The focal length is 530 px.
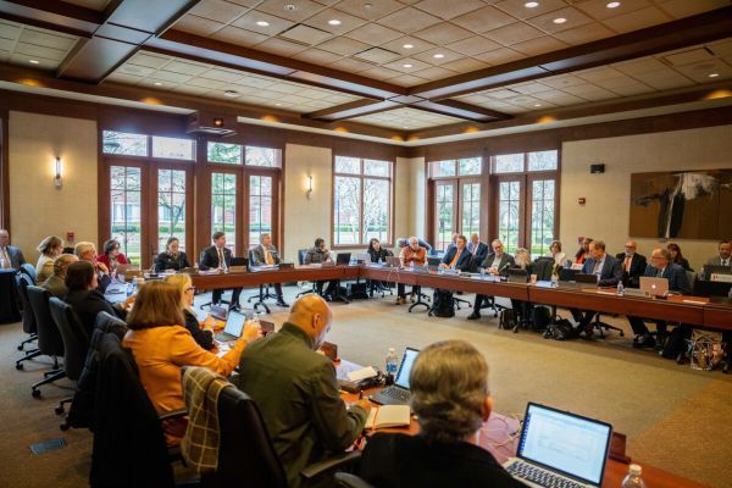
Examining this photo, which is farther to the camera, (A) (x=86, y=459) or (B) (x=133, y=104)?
(B) (x=133, y=104)

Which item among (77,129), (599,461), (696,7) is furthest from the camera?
(77,129)

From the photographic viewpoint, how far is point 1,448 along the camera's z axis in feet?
11.0

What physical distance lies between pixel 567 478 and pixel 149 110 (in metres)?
8.75

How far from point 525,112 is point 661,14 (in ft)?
14.6

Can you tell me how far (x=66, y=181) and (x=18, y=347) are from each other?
341 centimetres

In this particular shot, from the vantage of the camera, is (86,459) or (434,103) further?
(434,103)

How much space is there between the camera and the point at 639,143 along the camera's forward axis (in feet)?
28.7

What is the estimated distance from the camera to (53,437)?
11.5ft

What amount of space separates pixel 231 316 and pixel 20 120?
19.9 feet

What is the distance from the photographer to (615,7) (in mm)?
4824

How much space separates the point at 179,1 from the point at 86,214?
196 inches

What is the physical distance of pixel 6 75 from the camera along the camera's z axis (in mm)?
6953

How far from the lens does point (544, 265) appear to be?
727 cm

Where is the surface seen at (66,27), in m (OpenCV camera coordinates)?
(-3.01, -2.17, 5.29)

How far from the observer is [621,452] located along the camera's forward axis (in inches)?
73.2

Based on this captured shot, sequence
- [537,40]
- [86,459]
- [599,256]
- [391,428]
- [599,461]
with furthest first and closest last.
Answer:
1. [599,256]
2. [537,40]
3. [86,459]
4. [391,428]
5. [599,461]

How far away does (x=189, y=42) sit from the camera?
571cm

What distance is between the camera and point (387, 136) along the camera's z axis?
37.3ft

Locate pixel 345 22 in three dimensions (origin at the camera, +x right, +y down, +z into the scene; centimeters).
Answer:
(-20, -224, 531)

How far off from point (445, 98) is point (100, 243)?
5999mm

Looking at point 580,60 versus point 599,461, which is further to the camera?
point 580,60

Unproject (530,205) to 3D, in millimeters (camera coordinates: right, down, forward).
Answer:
(3269, -766, 10484)
